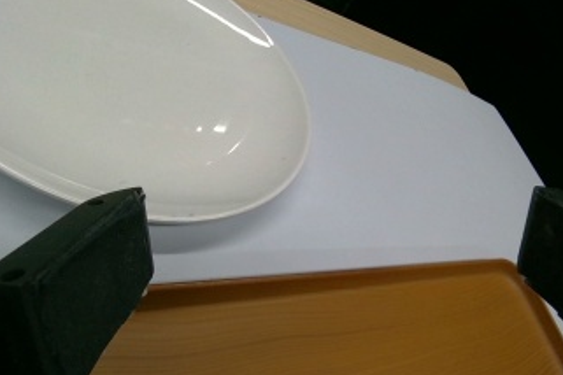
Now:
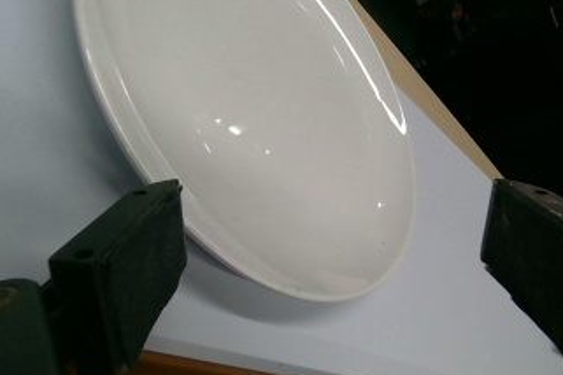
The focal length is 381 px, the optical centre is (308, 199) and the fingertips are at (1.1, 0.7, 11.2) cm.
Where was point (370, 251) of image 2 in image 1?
[271, 167]
